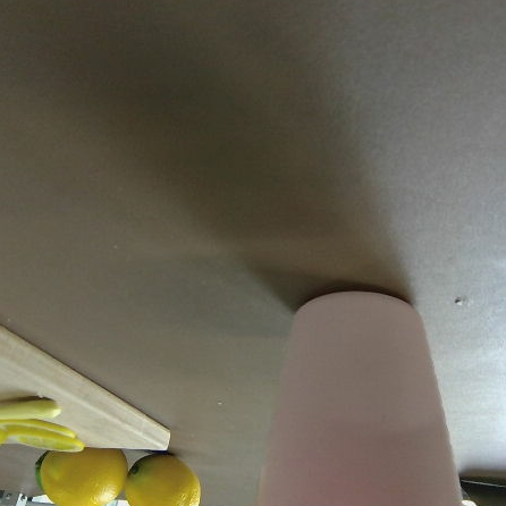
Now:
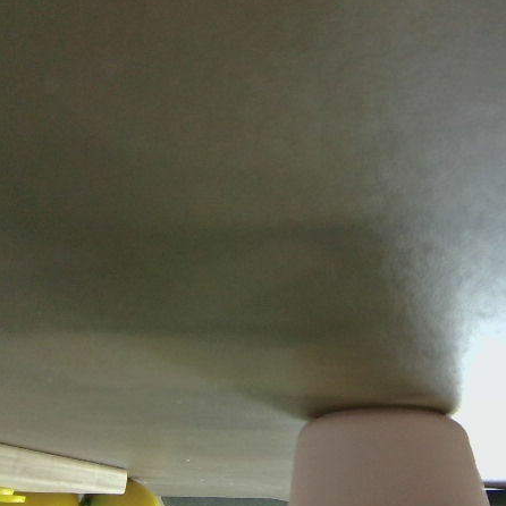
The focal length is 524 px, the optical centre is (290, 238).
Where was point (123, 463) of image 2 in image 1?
[166, 419]
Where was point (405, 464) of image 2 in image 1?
[366, 322]
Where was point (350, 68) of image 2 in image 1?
out of view
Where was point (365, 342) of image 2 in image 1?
[316, 186]
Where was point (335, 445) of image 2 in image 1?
[317, 314]
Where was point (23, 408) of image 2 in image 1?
[93, 297]
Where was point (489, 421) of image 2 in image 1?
[449, 320]
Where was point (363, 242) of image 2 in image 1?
[285, 72]
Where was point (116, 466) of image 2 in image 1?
[160, 423]
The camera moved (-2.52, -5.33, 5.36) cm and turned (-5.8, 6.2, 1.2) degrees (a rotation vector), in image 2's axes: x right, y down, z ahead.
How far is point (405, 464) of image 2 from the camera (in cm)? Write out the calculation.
Same point in image 1: (366, 322)
Lens distortion: small
Without the rotation = (366, 322) rotated by (5.8, -6.2, -1.2) degrees = (309, 267)
Parallax in y = 267 - 464 = -197 px
Pixels from centre = 267 - 238 = 29 px
Depth = (focal length · move down - pixels from centre · move ahead) / parallax = (524 · (-5.33) - 29 · 5.36) / (-197) = (-2792.92 - 155.44) / (-197) = -2948.36 / (-197) = 15.0 cm
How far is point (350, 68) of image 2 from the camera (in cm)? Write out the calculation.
Same point in image 1: out of view, so can't triangulate
Depth ≈ 4.2 cm
